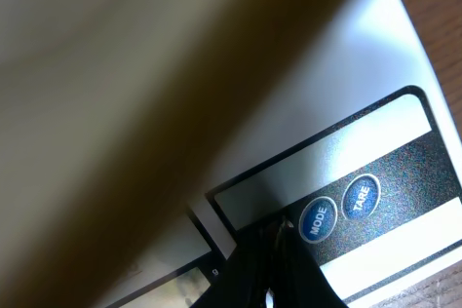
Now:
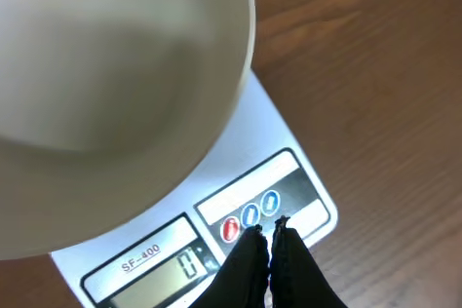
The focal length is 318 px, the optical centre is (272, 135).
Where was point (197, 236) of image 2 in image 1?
[211, 249]
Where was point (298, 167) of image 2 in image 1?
[430, 129]
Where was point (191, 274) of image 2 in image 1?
out of view
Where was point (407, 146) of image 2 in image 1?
out of view
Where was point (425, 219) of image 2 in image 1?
out of view
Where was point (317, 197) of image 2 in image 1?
[457, 192]
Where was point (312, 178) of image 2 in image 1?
[454, 155]
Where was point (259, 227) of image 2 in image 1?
[334, 242]
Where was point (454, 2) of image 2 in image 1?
out of view
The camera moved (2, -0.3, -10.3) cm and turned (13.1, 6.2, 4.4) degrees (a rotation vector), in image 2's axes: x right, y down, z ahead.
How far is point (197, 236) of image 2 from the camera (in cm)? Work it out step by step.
Same point in image 1: (211, 249)
Lens distortion: small
Corrected for the turn = (211, 249) rotated by (-13.1, -6.2, -4.4) degrees = (178, 352)
Shift in y = 352 − 236 = 116 px
Pixels from centre = 352 − 135 = 217 px
Depth = (focal length × move down − pixels from centre × move ahead) / shift = (318 × (-0.3) − 217 × (-10.3)) / 116 = (-95.4 − (-2235.1)) / 116 = 2139.7 / 116 = 18.4 cm
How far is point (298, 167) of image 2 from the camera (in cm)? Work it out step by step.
Same point in image 1: (430, 129)
Lens distortion: small
Corrected for the turn = (430, 129) rotated by (-13.1, -6.2, -4.4) degrees = (393, 191)
Shift in x = 393 − 298 = 95 px
Pixels from centre = 393 − 272 = 121 px
Depth = (focal length × move right − pixels from centre × move ahead) / shift = (318 × 2 − 121 × (-10.3)) / 95 = (636 − (-1246.3)) / 95 = 1882.3 / 95 = 19.8 cm
